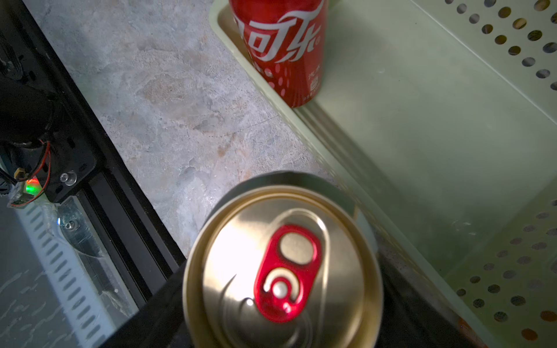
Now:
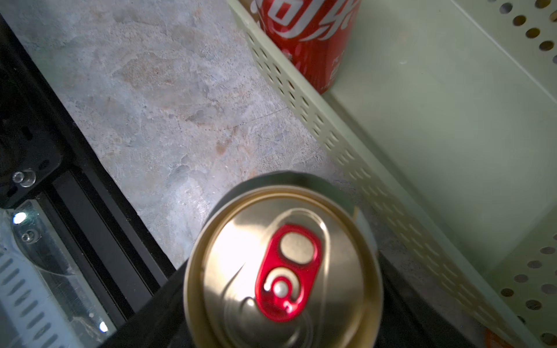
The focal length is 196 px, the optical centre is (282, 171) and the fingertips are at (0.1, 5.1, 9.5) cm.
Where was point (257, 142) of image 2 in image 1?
[252, 146]
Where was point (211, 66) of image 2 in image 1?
[214, 82]
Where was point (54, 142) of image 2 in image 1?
[91, 149]
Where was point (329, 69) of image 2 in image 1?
[308, 82]
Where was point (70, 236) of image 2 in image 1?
[101, 226]
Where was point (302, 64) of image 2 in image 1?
[284, 80]
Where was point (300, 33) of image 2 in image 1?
[274, 57]
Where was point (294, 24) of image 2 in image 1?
[268, 51]
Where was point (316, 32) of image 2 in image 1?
[286, 55]
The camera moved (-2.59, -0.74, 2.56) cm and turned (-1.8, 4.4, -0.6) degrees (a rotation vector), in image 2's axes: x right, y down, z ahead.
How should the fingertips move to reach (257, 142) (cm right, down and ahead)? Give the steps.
Match in image 1: (252, 146)
Lens distortion: small
Corrected for the turn = (252, 146) rotated by (1.8, -4.4, 0.6) degrees = (237, 139)
Disparity in x = 237 - 257 = -20 px
Pixels from centre = 237 - 282 = -45 px
Depth = (focal length * move right - pixels from centre * move ahead) / disparity = (196 * (-2.59) - (-45) * 2.56) / (-20) = (-507.64 - (-115.2)) / (-20) = -392.44 / (-20) = 19.6 cm
Right of the camera ~ -2.5 cm
Down from the camera ~ -2.7 cm
From the fingertips = (right, down, depth) - fingertips = (-2.5, -2.7, 19.6) - (0.1, 5.1, 9.5) = (-2.6, -7.8, 10.1) cm
Between the fingers? no
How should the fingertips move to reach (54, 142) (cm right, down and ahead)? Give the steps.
Match in image 1: (91, 149)
Lens distortion: small
Corrected for the turn = (91, 149) rotated by (1.8, -4.4, 0.6) degrees = (59, 138)
Disparity in x = 59 - 54 = 5 px, too small to triangulate
Depth by eye ~ 18.6 cm
Right of the camera ~ -21.7 cm
Down from the camera ~ -2.6 cm
From the fingertips = (right, down, depth) - fingertips = (-21.7, -2.6, 18.6) - (0.1, 5.1, 9.5) = (-21.8, -7.7, 9.1) cm
Between the fingers? no
